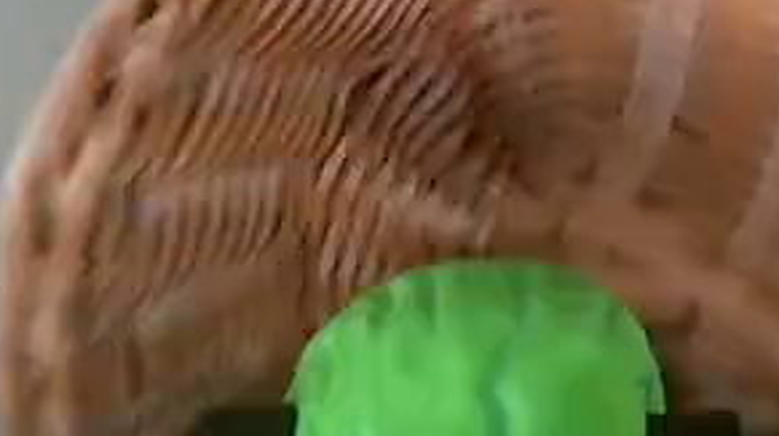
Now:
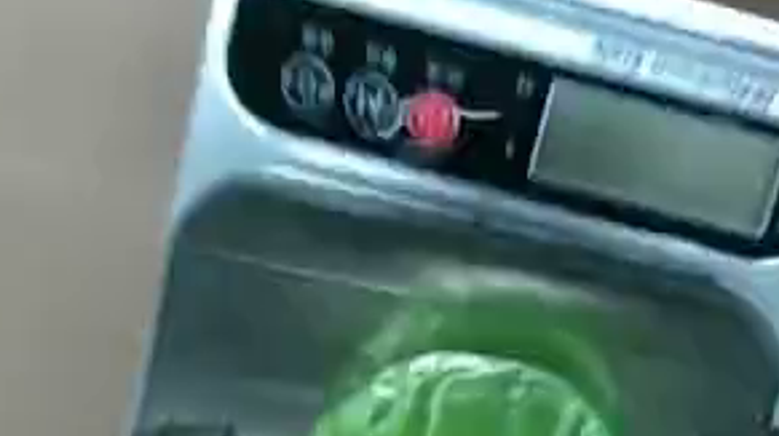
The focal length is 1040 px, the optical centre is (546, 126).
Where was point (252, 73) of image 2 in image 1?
out of view
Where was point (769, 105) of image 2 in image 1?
out of view
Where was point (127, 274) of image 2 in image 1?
out of view
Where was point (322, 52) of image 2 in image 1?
out of view
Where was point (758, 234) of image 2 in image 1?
out of view
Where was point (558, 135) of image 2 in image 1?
out of view
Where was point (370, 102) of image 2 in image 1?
out of view
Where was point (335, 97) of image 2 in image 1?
out of view
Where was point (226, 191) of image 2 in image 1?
out of view
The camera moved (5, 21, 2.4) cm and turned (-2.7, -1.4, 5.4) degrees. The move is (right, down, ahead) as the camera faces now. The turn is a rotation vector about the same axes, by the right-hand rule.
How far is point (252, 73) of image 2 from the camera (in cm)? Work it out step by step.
Same point in image 1: out of view, so can't triangulate
Estimated depth: about 22.9 cm
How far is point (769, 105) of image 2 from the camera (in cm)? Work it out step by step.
Same point in image 1: out of view, so can't triangulate
Estimated depth: about 22.6 cm
